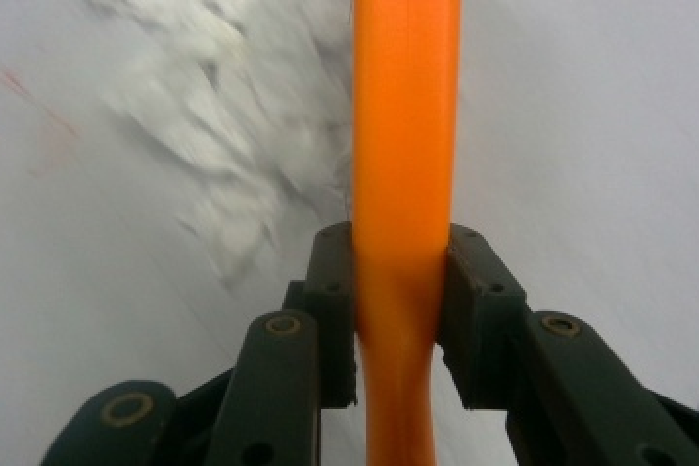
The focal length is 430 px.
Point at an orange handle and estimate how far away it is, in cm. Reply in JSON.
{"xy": [406, 28], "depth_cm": 8.1}
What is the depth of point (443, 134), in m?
0.086
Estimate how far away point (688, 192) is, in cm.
17.3
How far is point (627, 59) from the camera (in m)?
0.178
